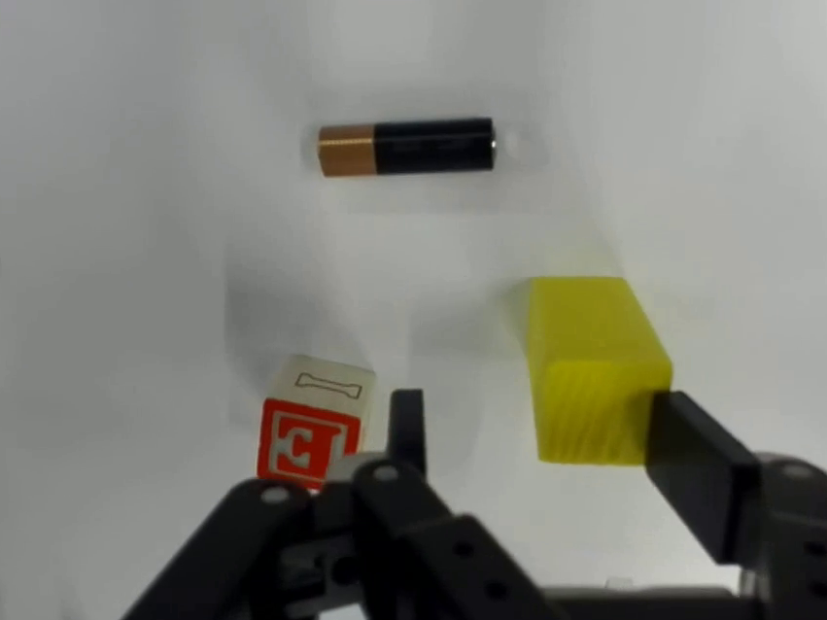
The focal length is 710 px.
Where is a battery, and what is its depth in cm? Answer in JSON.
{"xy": [420, 146], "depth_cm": 18.5}
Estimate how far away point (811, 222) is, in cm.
19.7
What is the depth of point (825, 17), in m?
0.175
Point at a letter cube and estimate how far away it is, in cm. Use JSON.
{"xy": [312, 408], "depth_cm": 20.2}
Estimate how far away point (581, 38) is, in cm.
18.2
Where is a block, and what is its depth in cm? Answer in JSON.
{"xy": [598, 408], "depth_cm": 16.3}
